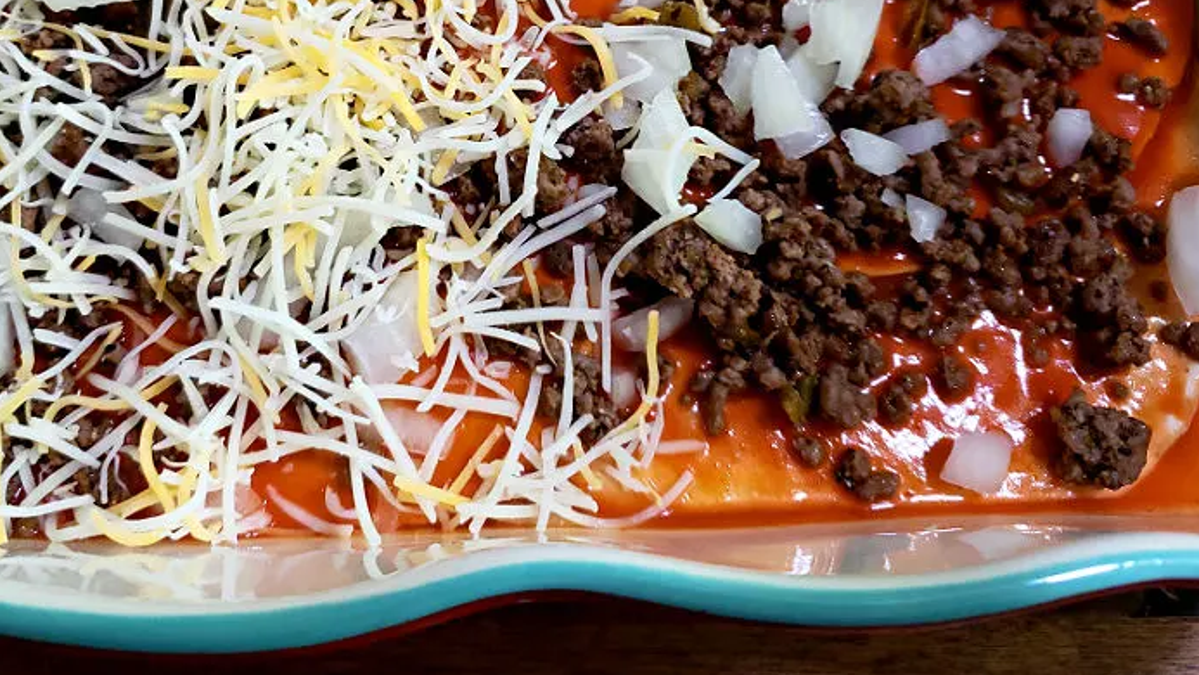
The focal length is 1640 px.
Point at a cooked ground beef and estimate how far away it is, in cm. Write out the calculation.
Location: (1099, 443)
Endpoints: (1051, 409), (1141, 475)
Span in the image = √((1141 - 1051)² + (475 - 409)²) = 112 px
True span ≈ 1.8 cm
Depth = focal length × true span / span in the image = 1640 × 1.8 / 112 = 26.4 cm
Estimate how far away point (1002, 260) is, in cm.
27.9
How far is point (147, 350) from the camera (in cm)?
27.0
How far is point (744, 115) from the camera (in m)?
0.285
